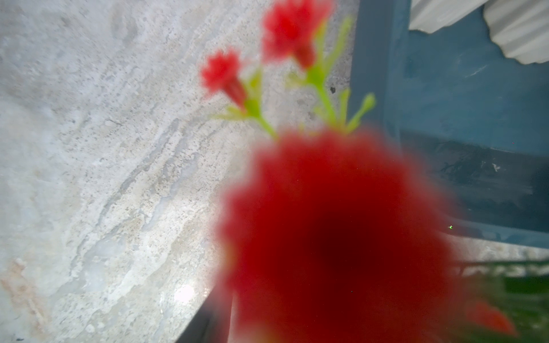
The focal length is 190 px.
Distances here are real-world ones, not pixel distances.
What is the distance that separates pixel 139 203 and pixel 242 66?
0.123 m

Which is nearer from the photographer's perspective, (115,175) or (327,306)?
(327,306)

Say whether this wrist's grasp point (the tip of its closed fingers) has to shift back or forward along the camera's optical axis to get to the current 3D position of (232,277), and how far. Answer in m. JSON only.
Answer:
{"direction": "forward", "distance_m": 0.027}

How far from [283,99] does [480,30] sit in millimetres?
185

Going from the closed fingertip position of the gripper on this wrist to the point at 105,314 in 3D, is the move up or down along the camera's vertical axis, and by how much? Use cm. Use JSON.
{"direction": "down", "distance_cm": 4.9}

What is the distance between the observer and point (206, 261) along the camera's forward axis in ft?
0.497

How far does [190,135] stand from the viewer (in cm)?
14.5

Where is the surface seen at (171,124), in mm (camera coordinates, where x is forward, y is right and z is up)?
(143, -74, 35)

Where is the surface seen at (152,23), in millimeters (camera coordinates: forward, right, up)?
(138, -85, 102)

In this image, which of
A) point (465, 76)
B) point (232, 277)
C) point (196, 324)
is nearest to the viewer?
point (196, 324)

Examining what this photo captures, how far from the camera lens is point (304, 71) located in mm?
153

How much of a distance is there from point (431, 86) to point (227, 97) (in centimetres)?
17.5

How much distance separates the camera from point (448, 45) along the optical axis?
0.545 ft

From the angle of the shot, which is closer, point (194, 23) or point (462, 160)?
point (194, 23)

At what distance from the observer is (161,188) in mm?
145

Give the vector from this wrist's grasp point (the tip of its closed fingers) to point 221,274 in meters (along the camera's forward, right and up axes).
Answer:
(0.058, -0.040, -0.024)

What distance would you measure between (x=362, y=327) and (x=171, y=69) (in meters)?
0.189

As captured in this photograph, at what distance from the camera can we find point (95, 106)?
5.38 inches

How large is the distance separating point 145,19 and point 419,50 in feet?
0.717

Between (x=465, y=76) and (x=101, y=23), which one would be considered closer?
(x=101, y=23)

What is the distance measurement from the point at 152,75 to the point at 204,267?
0.463 feet

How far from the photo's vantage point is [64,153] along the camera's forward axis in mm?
136

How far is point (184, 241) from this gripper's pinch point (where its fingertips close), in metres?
0.085

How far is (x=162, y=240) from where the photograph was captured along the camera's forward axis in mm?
147

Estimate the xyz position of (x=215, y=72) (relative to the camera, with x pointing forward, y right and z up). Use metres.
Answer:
(0.145, -0.042, 0.072)

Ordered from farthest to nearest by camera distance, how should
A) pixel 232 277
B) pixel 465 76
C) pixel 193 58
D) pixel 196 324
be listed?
pixel 465 76
pixel 193 58
pixel 232 277
pixel 196 324

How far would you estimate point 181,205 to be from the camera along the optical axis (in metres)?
0.147
